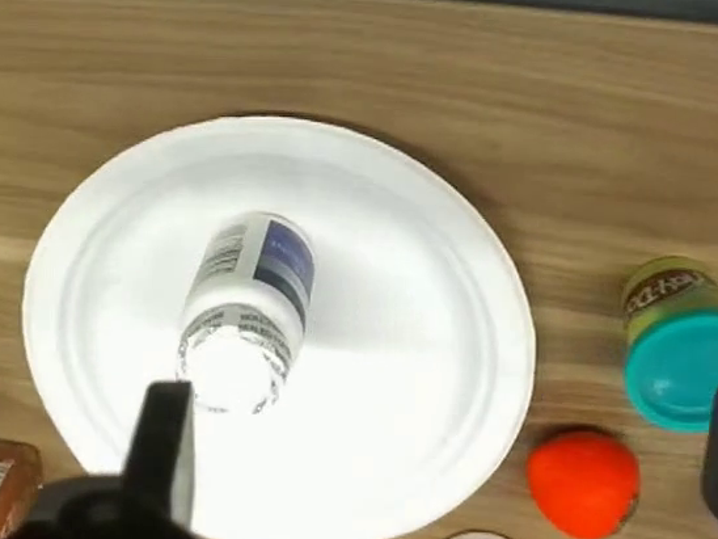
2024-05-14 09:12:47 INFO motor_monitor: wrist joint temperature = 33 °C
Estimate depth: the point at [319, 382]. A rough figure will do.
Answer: About 0.43 meters.
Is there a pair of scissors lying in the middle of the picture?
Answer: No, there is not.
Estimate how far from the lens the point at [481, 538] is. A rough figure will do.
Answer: About 0.47 meters.
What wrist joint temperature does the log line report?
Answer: The log line reports a wrist joint temperature of 33 °C.
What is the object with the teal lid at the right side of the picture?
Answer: It is a small tub of Play-Doh.
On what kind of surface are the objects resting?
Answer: They are resting on a brown surface with a wood-grain appearance.
